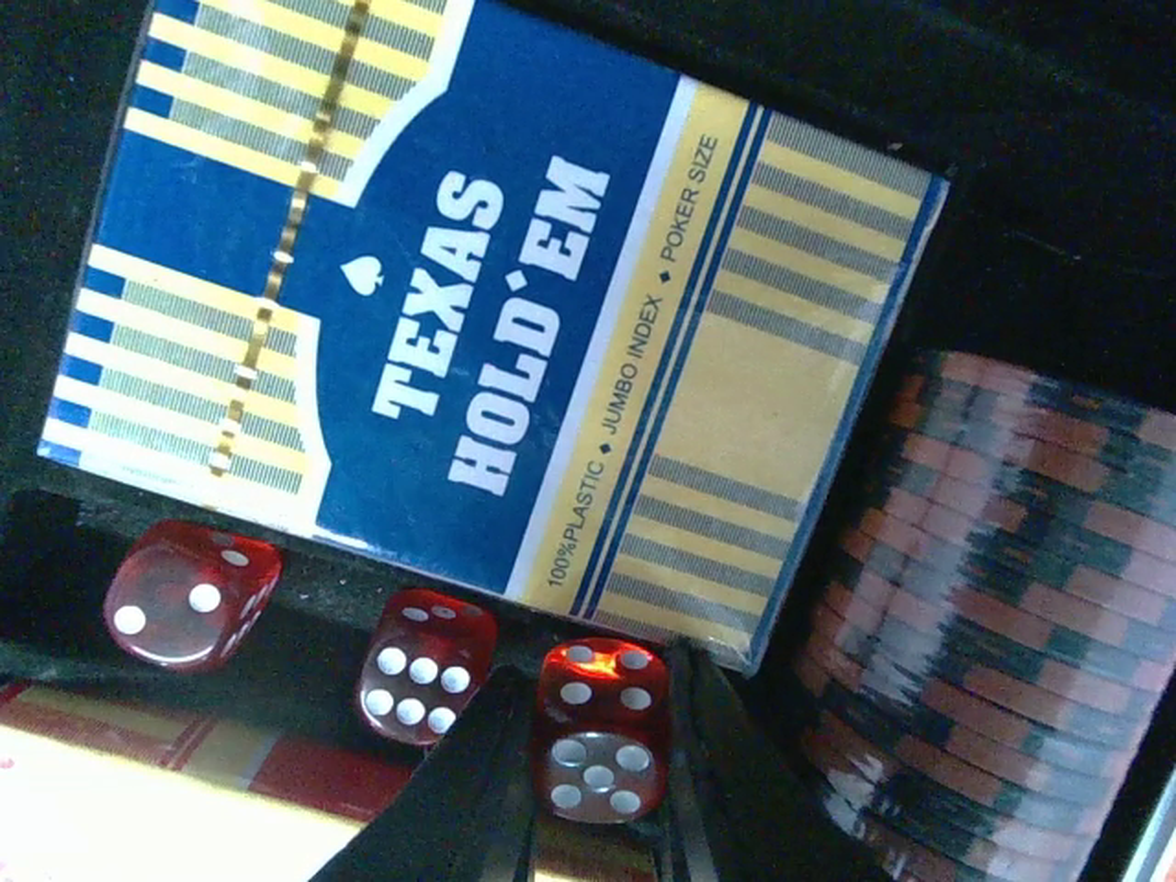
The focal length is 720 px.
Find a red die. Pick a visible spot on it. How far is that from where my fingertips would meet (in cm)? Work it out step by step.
Where the fingertips would meet: pixel (596, 695), depth ≈ 9.5 cm
Red die: pixel (190, 592), depth ≈ 8.9 cm
Ahead = object depth − fingertip depth = 8.9 − 9.5 = -0.6 cm
Right of the fingertips ≈ -5.0 cm
Down from the fingertips ≈ -1.5 cm
Straight-line distance = √(ahead² + right² + down²) = √((-0.6)² + (-5.0)² + (-1.5)²) = 5.3 cm
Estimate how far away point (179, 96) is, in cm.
7.7
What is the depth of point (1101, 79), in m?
0.070
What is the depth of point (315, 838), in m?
0.088
